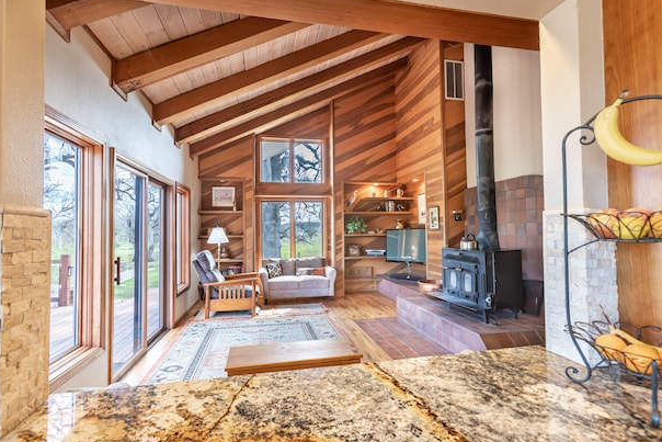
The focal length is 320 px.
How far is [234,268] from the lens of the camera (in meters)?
6.08

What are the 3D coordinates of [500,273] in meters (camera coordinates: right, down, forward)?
(1.77, 0.55, 3.35)

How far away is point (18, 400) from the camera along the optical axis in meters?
0.77

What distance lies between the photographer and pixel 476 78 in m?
4.01

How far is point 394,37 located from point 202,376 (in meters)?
5.33

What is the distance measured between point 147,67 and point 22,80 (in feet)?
6.62

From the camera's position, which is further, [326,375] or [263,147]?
[263,147]

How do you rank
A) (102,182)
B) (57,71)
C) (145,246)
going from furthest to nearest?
(145,246)
(102,182)
(57,71)

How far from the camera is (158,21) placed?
91.9 inches

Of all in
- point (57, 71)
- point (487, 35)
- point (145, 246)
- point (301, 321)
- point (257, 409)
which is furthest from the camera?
point (301, 321)

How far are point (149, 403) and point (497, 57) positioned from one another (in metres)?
5.07

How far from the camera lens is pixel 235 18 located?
106 inches

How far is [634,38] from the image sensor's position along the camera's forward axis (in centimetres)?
114

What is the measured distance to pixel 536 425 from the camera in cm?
71

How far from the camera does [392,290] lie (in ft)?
18.7

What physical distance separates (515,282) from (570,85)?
271 centimetres

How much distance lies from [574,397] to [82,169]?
3012 millimetres

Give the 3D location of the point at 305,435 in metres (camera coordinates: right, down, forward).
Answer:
(-0.06, 0.46, 0.68)

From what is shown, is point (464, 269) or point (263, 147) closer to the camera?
point (464, 269)

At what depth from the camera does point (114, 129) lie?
258 cm

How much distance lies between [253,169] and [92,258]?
412cm

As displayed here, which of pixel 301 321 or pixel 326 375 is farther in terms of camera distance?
pixel 301 321

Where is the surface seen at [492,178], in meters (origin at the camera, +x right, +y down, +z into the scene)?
(1.91, -0.50, 3.79)
